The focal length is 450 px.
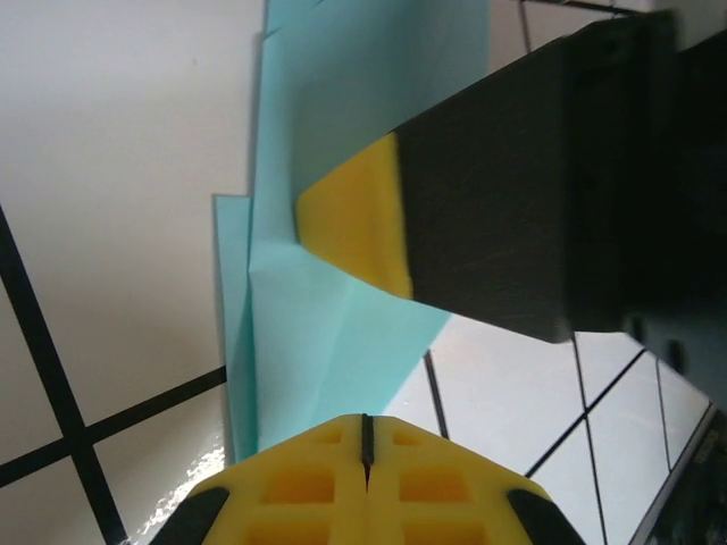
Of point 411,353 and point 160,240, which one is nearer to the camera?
point 160,240

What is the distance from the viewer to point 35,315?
0.282ft

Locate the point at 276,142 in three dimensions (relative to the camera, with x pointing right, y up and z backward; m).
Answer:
(-0.022, 0.035, -0.118)

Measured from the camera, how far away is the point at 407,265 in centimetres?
9.5

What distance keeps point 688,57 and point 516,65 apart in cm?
3.1

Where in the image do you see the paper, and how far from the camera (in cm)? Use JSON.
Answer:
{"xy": [329, 329], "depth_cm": 12.9}

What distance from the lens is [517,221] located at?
86 millimetres

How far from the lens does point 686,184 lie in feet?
0.259

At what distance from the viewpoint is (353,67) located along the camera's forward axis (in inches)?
5.31

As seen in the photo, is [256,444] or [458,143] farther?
[256,444]

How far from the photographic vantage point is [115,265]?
0.310 ft

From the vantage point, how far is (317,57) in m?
0.126

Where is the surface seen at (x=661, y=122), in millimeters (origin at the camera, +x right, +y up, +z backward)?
(56, 28, -82)

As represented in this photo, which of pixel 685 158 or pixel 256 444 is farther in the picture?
pixel 256 444

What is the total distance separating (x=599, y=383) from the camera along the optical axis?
0.780 feet

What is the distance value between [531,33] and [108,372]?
0.683 ft

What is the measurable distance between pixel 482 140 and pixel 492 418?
0.420ft

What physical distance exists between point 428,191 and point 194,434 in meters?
0.077
